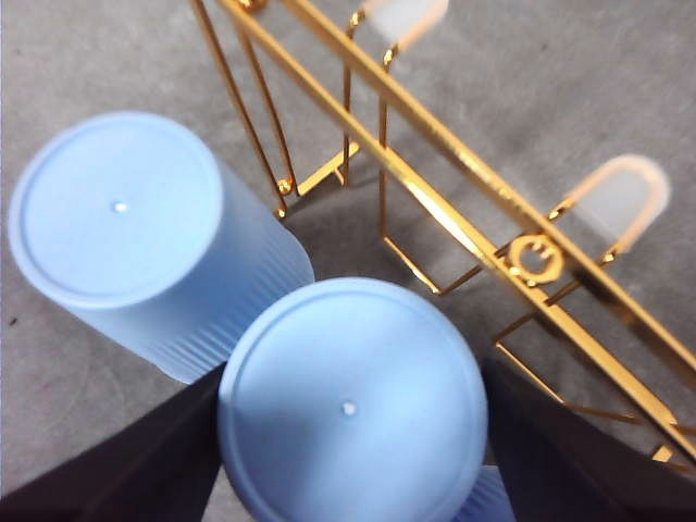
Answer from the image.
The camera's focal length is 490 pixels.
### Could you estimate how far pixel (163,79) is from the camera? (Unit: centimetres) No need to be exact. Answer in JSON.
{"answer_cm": 31}

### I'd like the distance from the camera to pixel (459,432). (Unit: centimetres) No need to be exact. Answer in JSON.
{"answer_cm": 10}

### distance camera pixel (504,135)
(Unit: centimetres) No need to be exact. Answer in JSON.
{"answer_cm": 29}

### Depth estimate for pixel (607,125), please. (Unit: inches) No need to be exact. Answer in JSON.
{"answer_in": 11}

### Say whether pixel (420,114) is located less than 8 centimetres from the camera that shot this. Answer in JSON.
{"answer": false}

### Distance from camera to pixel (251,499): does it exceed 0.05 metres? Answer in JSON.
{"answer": true}

